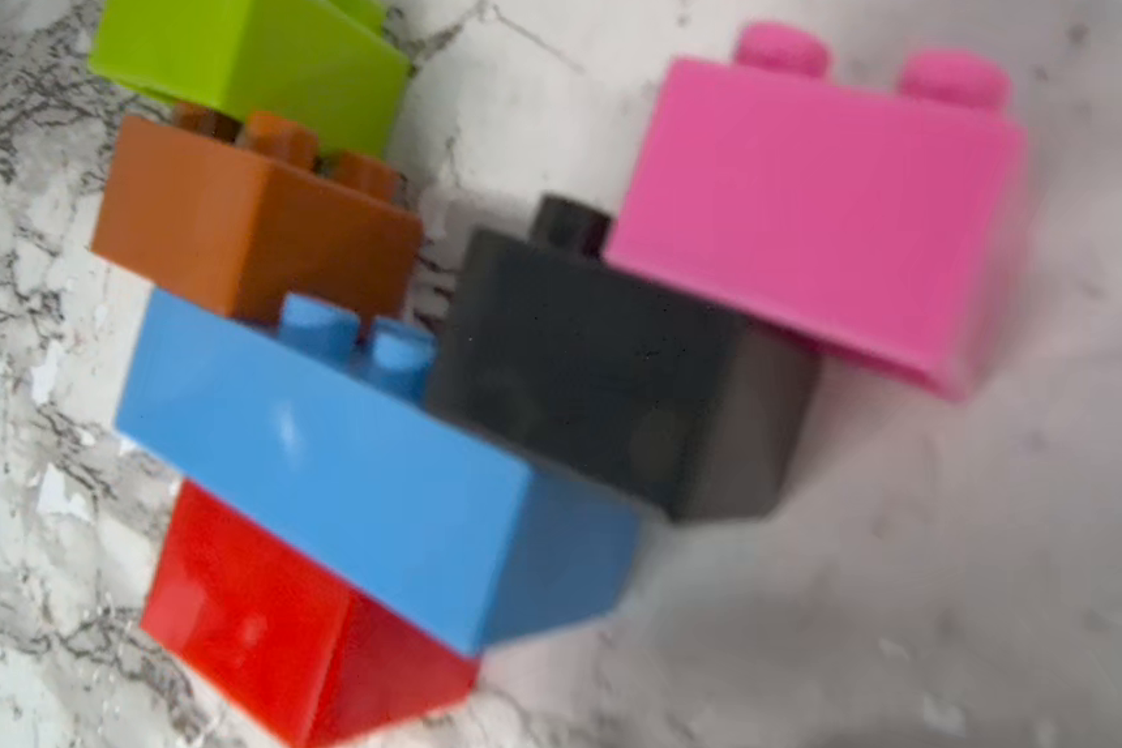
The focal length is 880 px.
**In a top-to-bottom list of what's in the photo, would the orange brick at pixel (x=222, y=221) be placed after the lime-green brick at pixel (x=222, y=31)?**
yes

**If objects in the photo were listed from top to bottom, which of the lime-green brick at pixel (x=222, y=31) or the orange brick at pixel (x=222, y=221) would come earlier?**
the lime-green brick

